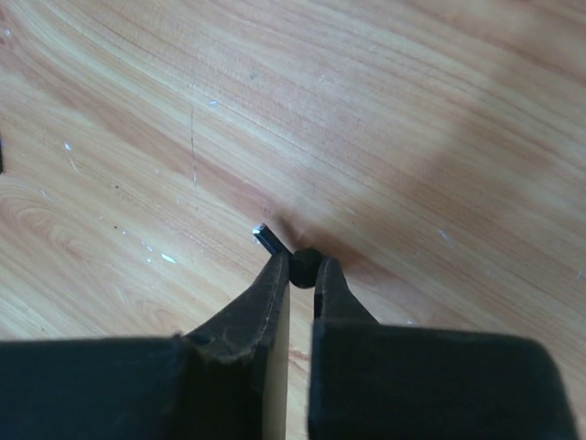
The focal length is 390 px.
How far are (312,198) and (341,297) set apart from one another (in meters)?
0.055

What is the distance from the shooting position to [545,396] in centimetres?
3.0

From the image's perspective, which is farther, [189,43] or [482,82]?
[189,43]

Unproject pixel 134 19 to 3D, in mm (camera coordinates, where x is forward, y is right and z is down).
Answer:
(146, -58, -73)

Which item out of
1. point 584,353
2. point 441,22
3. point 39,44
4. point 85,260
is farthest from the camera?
point 85,260

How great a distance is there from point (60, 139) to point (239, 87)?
105mm

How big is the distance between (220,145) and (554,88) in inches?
4.37

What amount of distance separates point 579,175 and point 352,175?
67 millimetres

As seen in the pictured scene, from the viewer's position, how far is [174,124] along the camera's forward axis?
0.519 ft

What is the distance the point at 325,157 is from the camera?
13.6 cm

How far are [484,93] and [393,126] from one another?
1.09 inches

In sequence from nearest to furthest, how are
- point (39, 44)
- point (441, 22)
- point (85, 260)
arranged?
point (441, 22), point (39, 44), point (85, 260)

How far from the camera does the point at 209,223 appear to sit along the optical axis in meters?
0.172

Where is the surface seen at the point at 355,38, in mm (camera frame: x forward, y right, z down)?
(116, 19, -54)

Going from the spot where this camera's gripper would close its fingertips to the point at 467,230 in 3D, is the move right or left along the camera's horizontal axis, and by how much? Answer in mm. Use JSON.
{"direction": "right", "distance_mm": 54}

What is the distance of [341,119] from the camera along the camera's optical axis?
128 millimetres

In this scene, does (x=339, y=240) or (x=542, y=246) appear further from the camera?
(x=339, y=240)

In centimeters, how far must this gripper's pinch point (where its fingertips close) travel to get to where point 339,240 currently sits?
1.8

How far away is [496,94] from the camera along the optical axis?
106 millimetres

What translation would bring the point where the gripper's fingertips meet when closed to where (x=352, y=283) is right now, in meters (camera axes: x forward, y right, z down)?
(0.004, 0.021, 0.008)

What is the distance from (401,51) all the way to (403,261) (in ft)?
0.231

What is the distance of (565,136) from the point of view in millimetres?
103

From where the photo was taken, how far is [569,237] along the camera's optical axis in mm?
113

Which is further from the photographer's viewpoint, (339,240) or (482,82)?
(339,240)

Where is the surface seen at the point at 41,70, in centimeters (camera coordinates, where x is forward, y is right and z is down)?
(17.7, -11.0, -6.6)

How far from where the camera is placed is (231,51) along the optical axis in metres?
0.135

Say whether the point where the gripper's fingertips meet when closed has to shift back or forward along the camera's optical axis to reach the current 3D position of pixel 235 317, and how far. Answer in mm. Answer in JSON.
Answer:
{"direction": "back", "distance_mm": 62}
